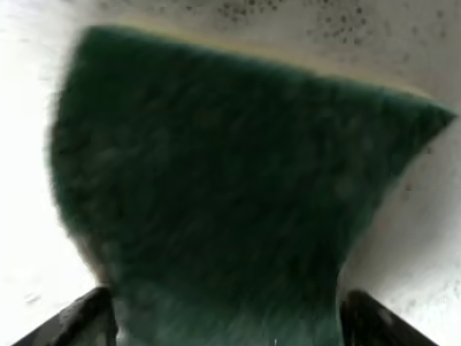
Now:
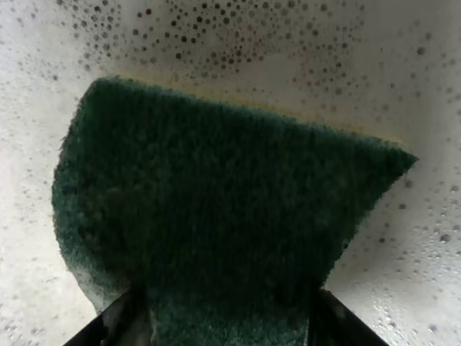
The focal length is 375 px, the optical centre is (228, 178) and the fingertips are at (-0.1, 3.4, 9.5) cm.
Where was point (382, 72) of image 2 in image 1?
[405, 16]
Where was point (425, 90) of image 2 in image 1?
[454, 29]
